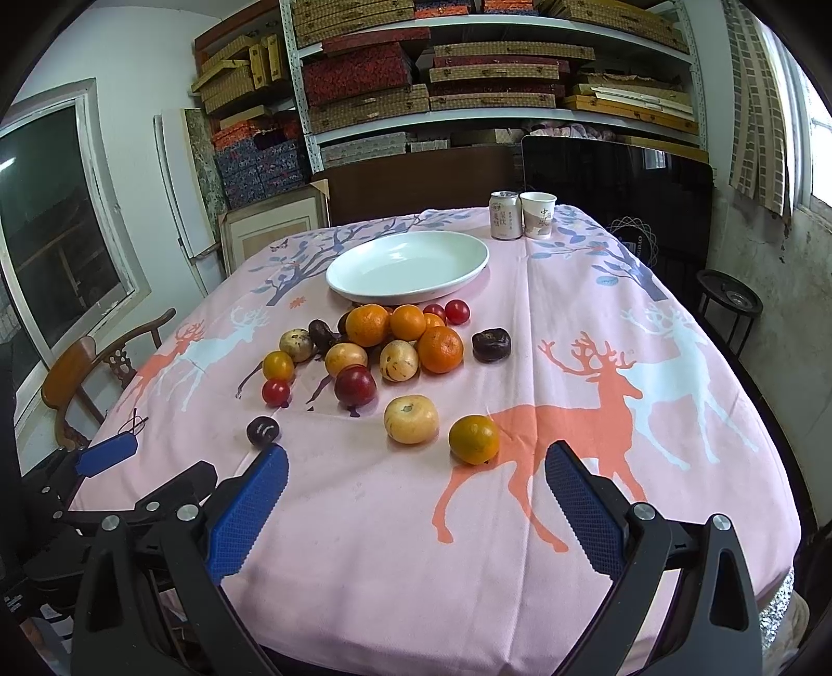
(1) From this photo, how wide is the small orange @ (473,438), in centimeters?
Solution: Looks like 3.8 cm.
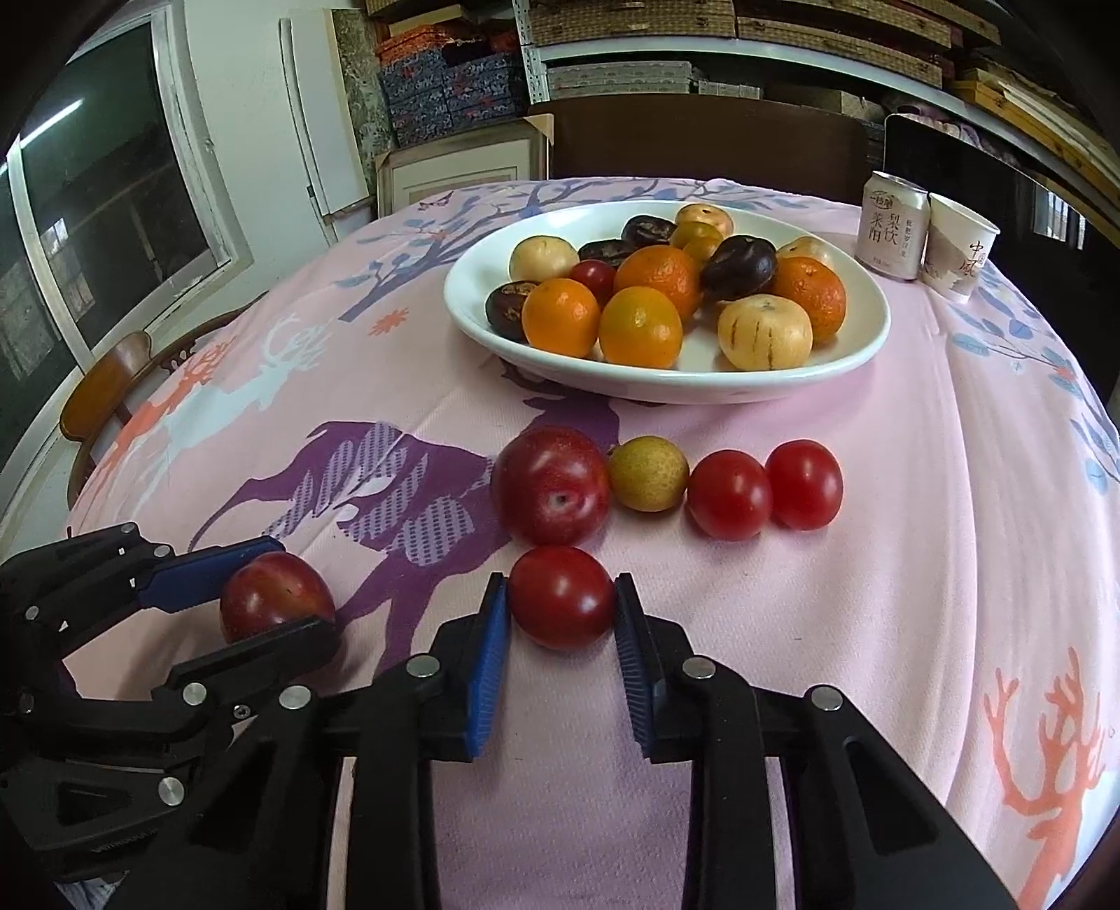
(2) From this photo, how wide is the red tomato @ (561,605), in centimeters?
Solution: Looks like 2.9 cm.
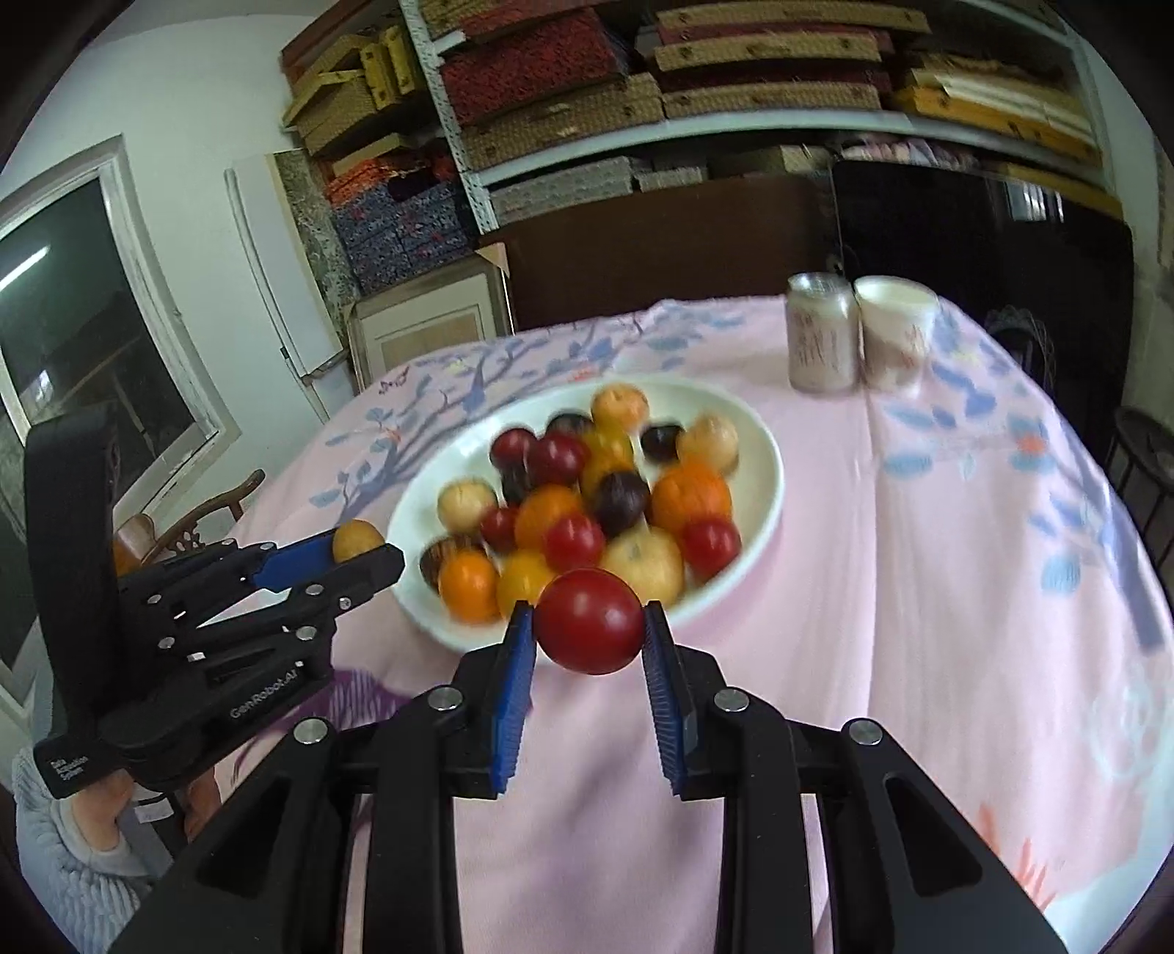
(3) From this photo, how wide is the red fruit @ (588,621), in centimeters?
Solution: Looks like 2.9 cm.
